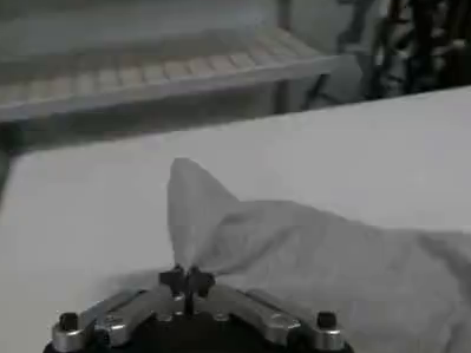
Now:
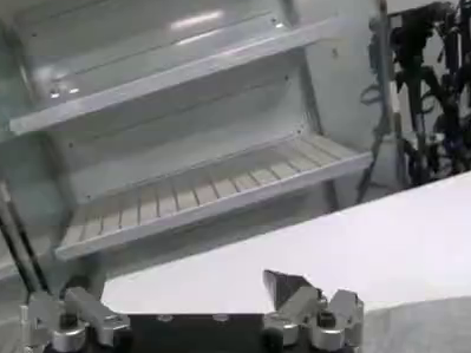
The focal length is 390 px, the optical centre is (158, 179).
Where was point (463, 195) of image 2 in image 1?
[444, 112]
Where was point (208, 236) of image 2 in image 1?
[145, 122]
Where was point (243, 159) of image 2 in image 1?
[199, 42]
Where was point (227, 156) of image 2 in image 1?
[181, 35]
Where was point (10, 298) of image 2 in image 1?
out of view
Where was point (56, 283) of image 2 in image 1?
out of view
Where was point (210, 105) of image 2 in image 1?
out of view
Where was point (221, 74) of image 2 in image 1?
out of view
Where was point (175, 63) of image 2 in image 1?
out of view
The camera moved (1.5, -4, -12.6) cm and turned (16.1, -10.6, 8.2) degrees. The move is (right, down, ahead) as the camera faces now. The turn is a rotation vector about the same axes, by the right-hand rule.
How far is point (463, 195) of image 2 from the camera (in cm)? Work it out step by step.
In image 1: (444, 112)
Lens distortion: small
Corrected for the turn = (444, 112) rotated by (-16.1, 10.6, -8.2) degrees = (557, 169)
Shift in x = 557 − 463 = 94 px
Pixels from centre = 557 − 158 = 399 px
Depth = (focal length × move right − pixels from centre × move ahead) / shift = (390 × 1.5 − 399 × (-12.6)) / 94 = (585 − (-5027.4)) / 94 = 5612.4 / 94 = 59.7 cm
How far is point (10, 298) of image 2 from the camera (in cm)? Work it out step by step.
In image 1: out of view, so can't triangulate
Estimated depth ≈ 140.2 cm
